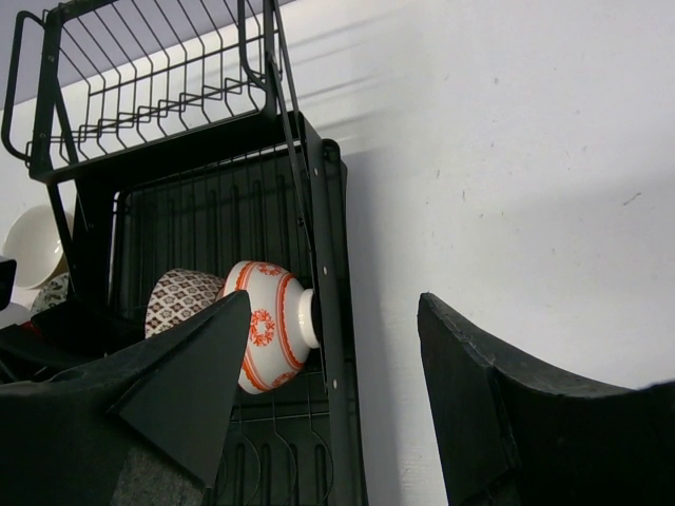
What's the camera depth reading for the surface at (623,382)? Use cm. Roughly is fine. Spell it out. Thirty-five centimetres
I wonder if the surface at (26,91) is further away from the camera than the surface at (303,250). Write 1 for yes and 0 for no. 1
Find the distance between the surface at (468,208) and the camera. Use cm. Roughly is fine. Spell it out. Forty-two centimetres
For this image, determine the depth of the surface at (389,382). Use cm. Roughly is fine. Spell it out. Forty-one centimetres
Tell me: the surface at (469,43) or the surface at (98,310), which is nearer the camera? The surface at (98,310)
